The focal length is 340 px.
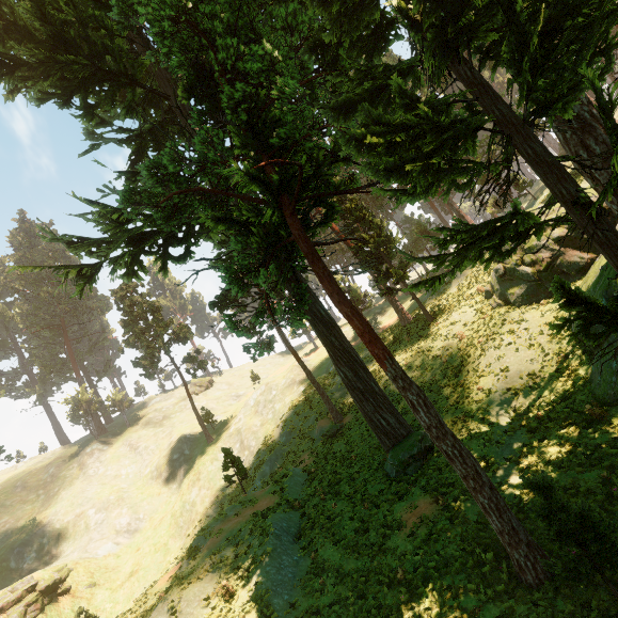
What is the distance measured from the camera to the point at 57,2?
21.7 m

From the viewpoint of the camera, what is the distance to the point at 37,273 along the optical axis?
223 ft

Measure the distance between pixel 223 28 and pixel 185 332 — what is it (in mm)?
37388

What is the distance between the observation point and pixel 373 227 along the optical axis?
30919 millimetres

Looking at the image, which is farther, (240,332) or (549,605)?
(240,332)

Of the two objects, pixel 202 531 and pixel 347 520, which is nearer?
pixel 347 520

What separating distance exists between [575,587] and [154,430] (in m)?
59.2

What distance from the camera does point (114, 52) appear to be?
20.4m

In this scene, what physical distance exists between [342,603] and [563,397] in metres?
12.7

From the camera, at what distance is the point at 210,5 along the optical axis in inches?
475

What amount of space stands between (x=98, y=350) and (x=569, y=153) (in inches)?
3367

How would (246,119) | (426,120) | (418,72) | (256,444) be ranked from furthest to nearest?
(256,444)
(246,119)
(418,72)
(426,120)

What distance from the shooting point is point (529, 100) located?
972 centimetres

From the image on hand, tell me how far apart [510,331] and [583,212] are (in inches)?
558

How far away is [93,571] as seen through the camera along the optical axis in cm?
3203

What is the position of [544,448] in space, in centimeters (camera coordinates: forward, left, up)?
(1367, -948, -563)

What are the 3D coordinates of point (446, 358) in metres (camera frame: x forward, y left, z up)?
(24.66, -9.97, -3.57)

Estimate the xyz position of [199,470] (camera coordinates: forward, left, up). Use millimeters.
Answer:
(38925, 12532, -18436)

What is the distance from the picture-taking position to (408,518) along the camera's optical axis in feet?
47.8

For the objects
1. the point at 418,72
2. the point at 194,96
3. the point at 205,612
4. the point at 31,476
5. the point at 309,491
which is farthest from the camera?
the point at 31,476

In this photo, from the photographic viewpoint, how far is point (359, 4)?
8.92 metres

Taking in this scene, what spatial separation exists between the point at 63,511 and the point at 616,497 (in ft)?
181

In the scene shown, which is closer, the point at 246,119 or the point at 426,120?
the point at 426,120
